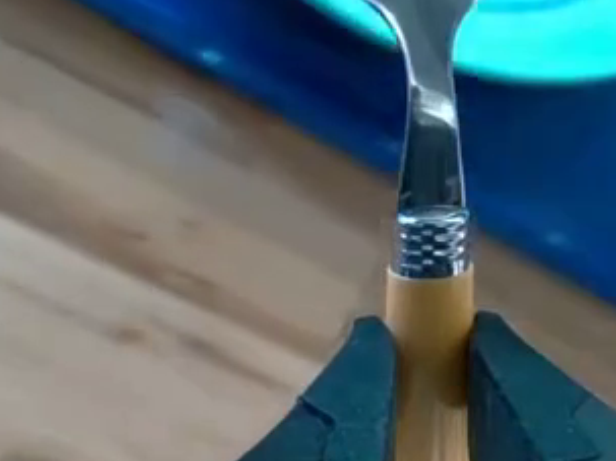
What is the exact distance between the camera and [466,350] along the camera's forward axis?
0.093 meters

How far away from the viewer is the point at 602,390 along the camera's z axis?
0.779 feet

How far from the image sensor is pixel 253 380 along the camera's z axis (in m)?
0.208

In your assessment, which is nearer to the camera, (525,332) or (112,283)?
(112,283)

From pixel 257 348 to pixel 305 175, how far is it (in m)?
0.057

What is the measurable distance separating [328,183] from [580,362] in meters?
0.115

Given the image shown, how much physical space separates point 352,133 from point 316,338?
6.6 cm

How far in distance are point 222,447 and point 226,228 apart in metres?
0.068

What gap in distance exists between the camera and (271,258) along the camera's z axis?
0.686ft

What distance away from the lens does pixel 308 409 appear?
2.85 inches

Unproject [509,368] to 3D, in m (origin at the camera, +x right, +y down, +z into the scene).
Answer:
(0.026, 0.018, 0.082)

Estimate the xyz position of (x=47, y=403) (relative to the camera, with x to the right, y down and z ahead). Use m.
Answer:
(-0.074, 0.050, 0.195)

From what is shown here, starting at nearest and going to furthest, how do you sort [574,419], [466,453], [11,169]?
[574,419] < [466,453] < [11,169]

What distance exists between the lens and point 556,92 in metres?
0.229

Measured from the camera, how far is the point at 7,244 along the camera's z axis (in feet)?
0.631

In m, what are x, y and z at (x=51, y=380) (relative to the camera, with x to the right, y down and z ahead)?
(-0.073, 0.043, 0.195)

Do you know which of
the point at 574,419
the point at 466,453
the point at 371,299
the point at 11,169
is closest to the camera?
the point at 574,419

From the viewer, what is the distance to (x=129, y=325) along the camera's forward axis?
200 millimetres

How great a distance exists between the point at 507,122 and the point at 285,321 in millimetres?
102

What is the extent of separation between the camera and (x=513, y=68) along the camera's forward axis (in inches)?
7.24

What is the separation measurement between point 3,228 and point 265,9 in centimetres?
10.0

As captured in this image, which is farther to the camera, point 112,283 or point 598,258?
point 598,258

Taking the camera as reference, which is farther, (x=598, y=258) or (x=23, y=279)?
(x=598, y=258)
